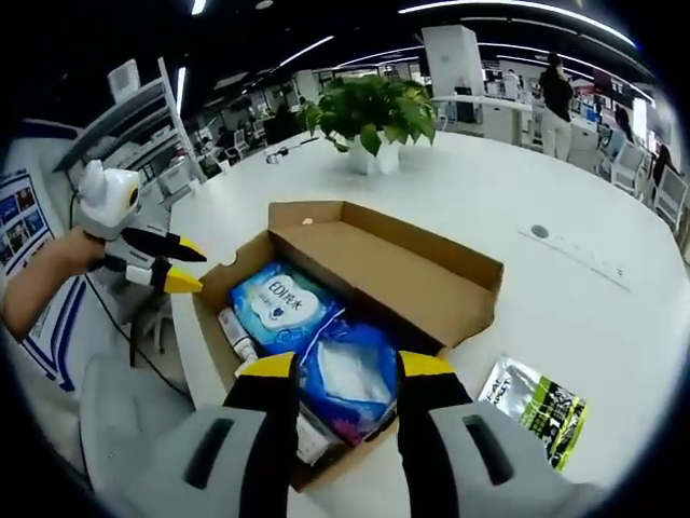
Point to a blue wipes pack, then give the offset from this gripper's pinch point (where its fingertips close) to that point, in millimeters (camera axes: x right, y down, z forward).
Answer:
(278, 308), offset (-96, 11, 142)

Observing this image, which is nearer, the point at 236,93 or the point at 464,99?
the point at 464,99

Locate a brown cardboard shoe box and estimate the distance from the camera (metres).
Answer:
[474,264], 0.259 metres

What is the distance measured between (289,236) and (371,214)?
144 mm

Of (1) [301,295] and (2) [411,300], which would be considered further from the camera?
(1) [301,295]

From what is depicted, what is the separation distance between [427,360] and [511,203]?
0.463m

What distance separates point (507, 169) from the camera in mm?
501

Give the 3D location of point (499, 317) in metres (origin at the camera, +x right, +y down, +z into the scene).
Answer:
(0.191, 0.078, 0.229)

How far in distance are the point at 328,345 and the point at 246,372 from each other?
138mm

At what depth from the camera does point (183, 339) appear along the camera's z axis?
0.311 meters

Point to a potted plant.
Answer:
[372, 113]

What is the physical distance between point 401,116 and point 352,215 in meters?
0.291

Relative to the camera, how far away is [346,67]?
179.46 inches

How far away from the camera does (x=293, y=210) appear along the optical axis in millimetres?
355

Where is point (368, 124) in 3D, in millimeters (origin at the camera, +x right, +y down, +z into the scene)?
(49, -290, 444)

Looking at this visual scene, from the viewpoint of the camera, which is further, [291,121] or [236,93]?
[236,93]

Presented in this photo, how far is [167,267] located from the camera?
0.650 feet

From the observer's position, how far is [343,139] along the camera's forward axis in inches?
21.44

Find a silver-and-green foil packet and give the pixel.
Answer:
(534, 399)

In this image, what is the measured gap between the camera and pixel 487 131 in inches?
85.41

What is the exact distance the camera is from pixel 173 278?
193 millimetres
